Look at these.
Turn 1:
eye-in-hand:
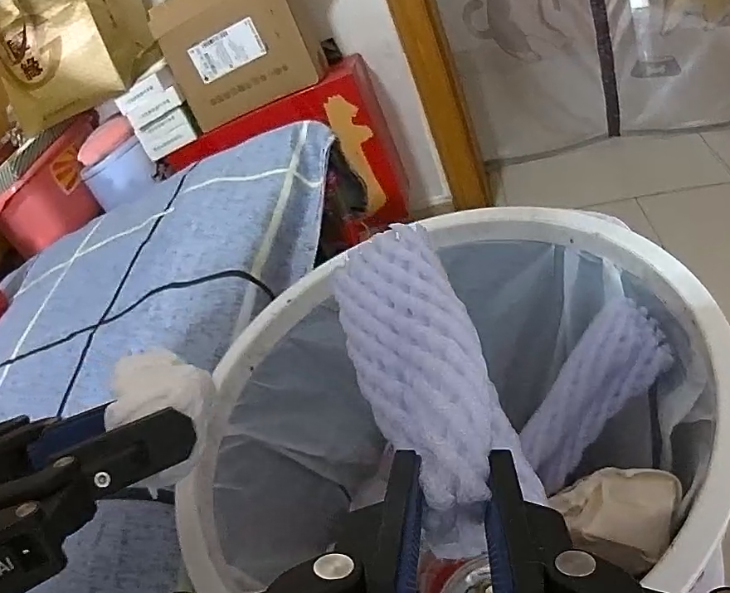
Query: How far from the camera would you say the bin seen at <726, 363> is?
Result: roughly 14.3 cm
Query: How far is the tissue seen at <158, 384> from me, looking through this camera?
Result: roughly 17.2 cm
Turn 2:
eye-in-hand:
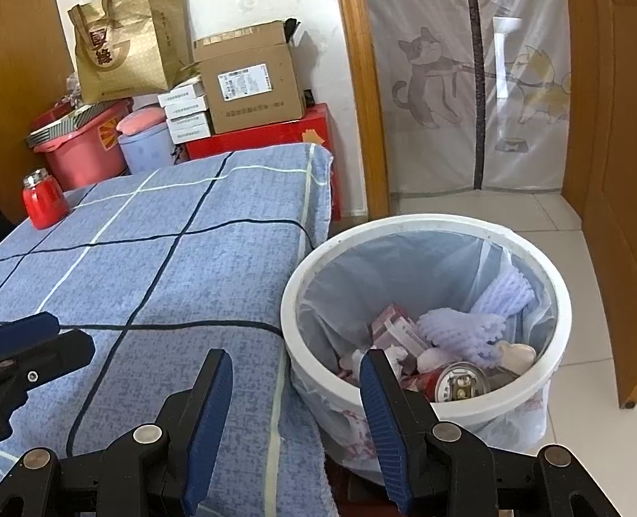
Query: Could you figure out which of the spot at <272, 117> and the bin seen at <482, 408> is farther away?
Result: the spot at <272, 117>
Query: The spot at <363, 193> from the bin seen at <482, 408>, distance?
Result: roughly 105.7 cm
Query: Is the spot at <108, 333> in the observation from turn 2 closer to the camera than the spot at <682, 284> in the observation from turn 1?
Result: no
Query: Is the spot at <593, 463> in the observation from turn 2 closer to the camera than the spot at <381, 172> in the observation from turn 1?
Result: yes
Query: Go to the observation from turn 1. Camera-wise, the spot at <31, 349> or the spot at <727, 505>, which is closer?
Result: the spot at <727, 505>
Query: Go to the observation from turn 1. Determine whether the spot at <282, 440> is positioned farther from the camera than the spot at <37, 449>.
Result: yes
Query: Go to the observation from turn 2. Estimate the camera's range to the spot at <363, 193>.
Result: roughly 121.6 cm
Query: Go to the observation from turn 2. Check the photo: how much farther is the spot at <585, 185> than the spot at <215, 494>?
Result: roughly 93.2 cm
